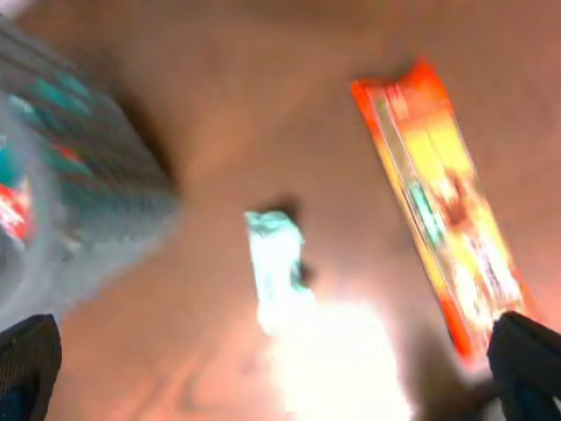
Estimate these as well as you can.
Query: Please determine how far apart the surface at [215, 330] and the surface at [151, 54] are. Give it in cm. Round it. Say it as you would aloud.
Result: Thirty-five centimetres
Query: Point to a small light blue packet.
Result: [276, 263]
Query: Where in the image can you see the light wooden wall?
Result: No light wooden wall in this image
